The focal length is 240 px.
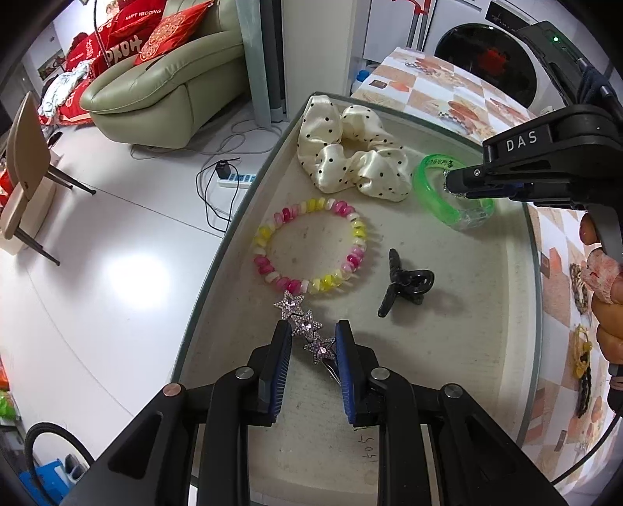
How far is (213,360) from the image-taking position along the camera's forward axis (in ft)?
0.401

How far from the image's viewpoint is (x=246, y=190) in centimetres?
85.2

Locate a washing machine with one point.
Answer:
[487,55]

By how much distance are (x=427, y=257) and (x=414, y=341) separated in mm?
59

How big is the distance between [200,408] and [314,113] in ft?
0.577

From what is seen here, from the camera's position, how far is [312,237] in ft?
0.509

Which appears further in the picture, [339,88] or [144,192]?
[144,192]

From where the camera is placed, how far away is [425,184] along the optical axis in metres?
0.164

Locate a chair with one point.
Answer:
[23,164]

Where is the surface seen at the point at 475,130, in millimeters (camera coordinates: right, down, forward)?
(218, -184, 232)

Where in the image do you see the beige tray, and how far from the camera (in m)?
(487, 331), 0.137 m

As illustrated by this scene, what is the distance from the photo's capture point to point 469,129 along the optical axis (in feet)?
0.754

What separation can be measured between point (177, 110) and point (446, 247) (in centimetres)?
88.4

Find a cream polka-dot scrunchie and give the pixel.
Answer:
(351, 156)

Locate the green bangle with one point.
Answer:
(432, 195)

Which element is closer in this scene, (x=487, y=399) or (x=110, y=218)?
(x=487, y=399)

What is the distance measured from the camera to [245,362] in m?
0.125

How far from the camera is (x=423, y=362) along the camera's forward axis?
128 mm

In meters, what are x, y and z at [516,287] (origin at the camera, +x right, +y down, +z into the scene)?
(0.163, 0.017, 0.142)

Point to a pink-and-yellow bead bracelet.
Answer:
[308,245]

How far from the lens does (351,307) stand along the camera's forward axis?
13.9 cm

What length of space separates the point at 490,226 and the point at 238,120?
4.009ft

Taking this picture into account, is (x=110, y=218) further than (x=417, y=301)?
Yes
